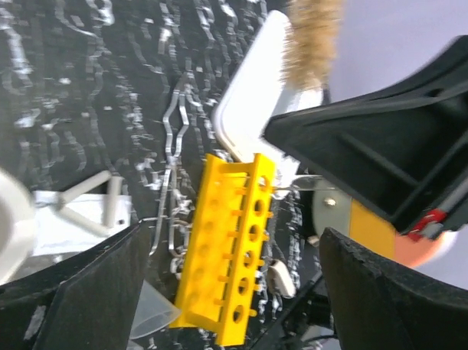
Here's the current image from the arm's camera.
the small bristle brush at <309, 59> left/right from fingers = Right 3.5 centimetres
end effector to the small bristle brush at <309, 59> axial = 6.0 centimetres
